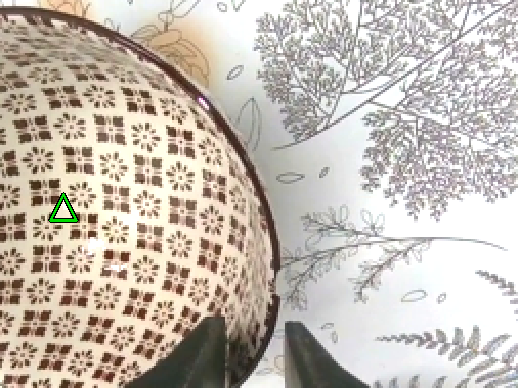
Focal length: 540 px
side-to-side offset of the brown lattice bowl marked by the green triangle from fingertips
6.2 cm to the left
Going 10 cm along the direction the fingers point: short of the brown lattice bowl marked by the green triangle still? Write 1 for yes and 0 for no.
0
